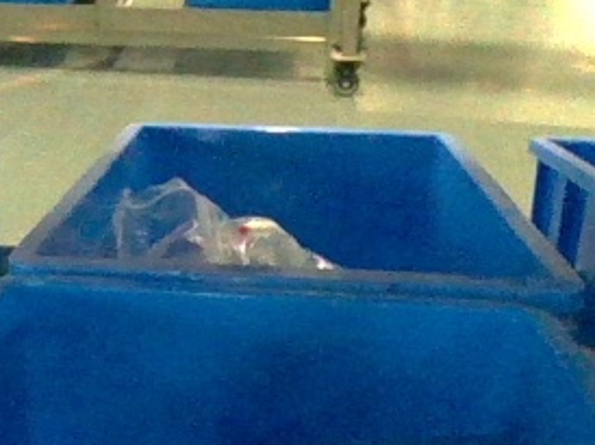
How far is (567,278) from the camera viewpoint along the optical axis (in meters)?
0.549

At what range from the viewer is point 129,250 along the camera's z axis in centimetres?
74.2

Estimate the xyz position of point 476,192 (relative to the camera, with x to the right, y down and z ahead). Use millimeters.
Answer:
(150, -23, 780)

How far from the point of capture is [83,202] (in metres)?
0.683

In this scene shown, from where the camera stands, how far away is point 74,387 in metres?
0.512

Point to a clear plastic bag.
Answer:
(190, 224)

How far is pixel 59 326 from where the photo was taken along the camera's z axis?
0.503 m

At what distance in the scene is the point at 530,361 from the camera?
0.479 meters

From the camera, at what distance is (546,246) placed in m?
0.614

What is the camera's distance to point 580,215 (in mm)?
842
